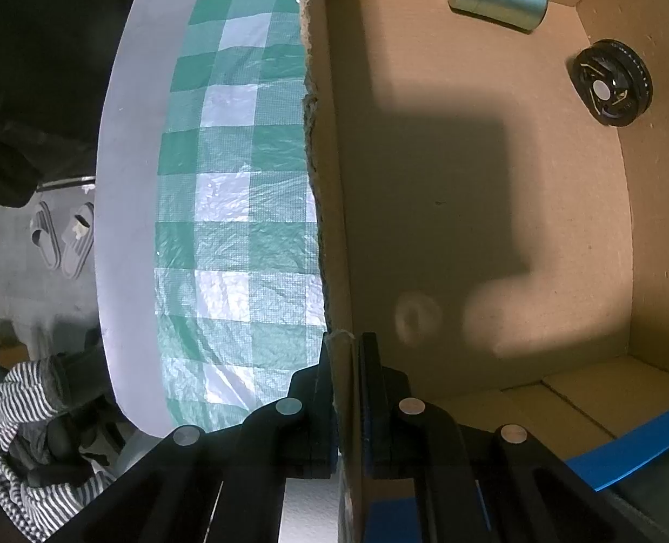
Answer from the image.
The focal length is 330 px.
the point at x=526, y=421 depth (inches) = 6
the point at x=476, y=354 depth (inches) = 7
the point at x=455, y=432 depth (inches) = 3
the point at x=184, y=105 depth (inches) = 7
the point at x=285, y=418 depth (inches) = 3
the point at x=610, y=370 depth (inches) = 6
